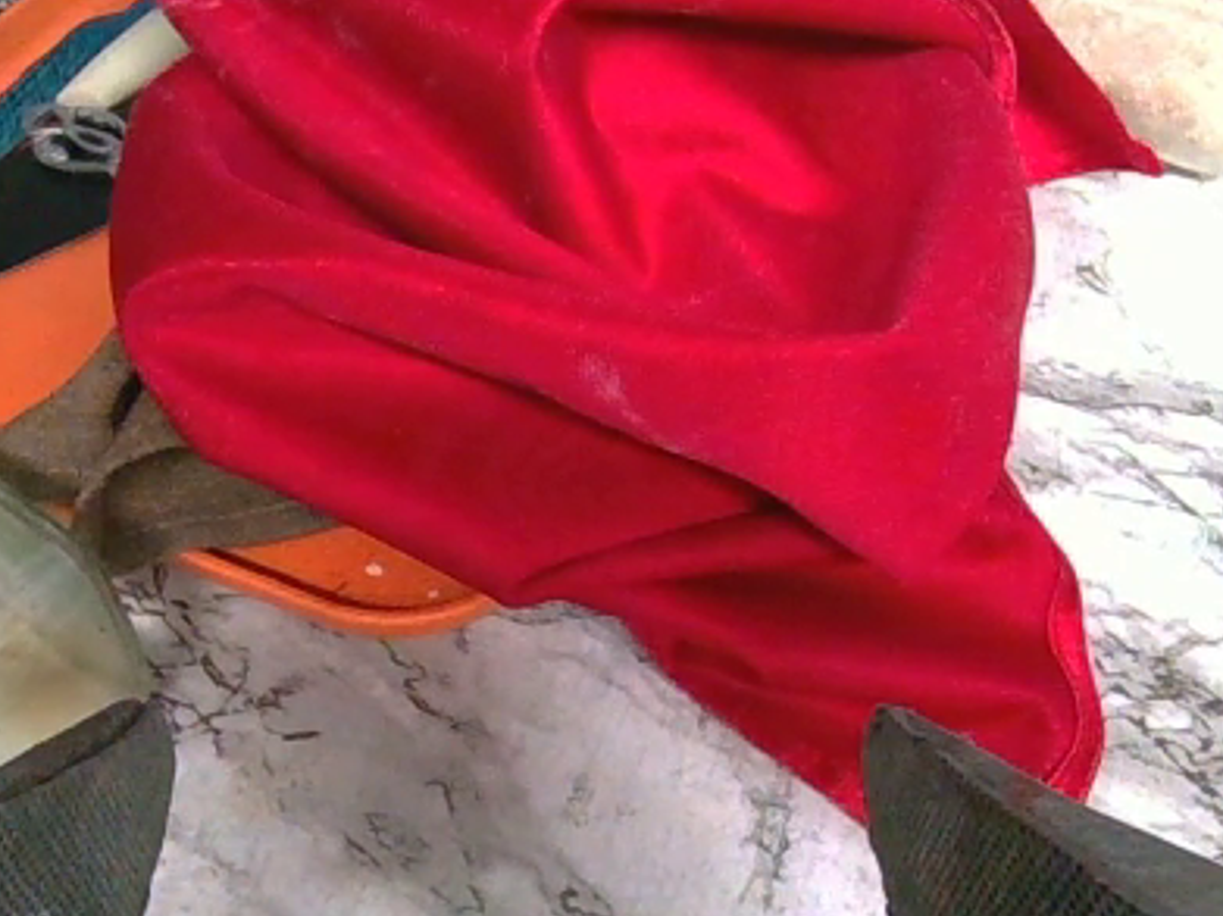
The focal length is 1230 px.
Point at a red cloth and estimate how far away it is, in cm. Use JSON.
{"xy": [570, 232], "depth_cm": 25.5}
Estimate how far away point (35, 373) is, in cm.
29.2
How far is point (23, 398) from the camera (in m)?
0.287
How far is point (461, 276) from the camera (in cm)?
19.9
